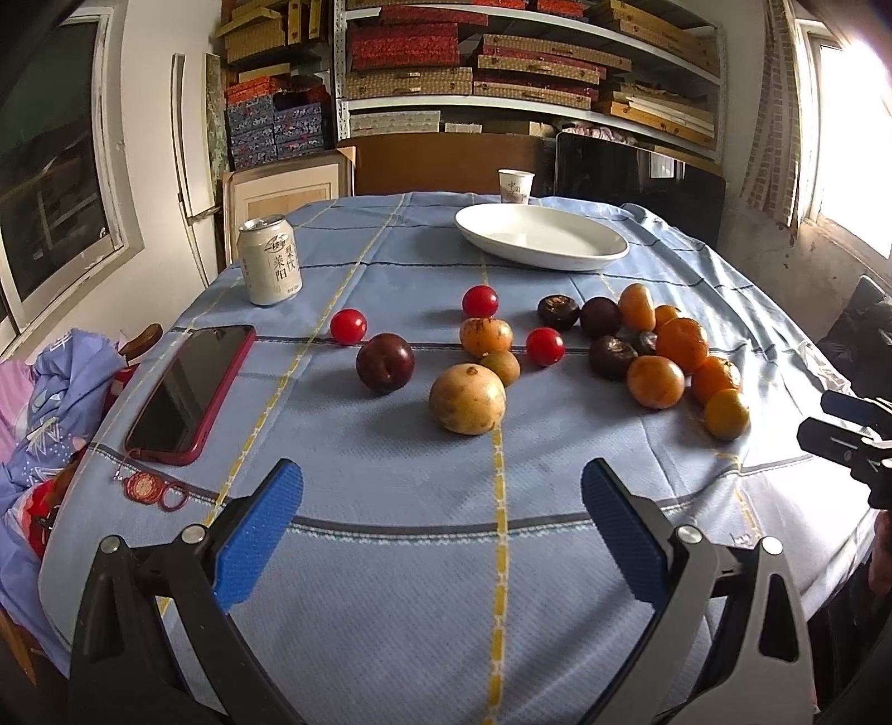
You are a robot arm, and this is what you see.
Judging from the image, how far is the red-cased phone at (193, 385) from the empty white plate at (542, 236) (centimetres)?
~51.3 cm
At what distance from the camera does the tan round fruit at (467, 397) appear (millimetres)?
~190 mm
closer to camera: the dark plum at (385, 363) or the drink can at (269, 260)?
The dark plum
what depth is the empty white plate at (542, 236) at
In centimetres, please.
~50.7 cm
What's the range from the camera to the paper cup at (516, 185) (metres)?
~0.593 m
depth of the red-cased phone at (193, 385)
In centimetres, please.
~22.6 cm
